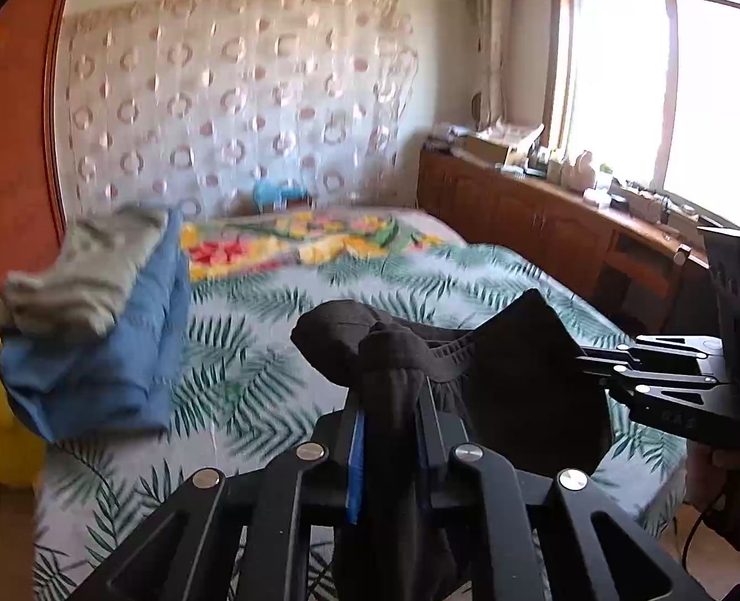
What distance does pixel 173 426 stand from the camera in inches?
9.63

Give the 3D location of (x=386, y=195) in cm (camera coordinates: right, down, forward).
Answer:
(11.5, -74.8, 236.3)

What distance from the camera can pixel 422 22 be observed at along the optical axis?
1778 millimetres

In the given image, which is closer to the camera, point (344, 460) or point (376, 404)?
point (344, 460)

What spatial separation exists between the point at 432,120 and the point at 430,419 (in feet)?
8.34

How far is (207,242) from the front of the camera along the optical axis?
1.17 m

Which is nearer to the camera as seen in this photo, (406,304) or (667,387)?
(667,387)

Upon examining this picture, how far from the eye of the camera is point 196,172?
5.920ft

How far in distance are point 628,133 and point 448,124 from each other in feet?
4.29

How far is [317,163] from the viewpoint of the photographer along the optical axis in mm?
2082

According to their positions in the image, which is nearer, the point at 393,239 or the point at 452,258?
the point at 452,258

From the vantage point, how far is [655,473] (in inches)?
8.00

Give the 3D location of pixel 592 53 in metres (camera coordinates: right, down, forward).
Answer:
(1.294, -1.492, 1.312)

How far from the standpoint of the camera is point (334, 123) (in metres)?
1.98

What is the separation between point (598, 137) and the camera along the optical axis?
1.51 meters

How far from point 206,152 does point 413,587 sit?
7.238 feet

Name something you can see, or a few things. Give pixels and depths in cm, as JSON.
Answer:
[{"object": "wooden cabinet", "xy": [537, 221], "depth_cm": 154.5}, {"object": "grey garment", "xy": [100, 315], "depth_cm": 19.8}]

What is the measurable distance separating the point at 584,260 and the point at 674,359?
56.59 inches
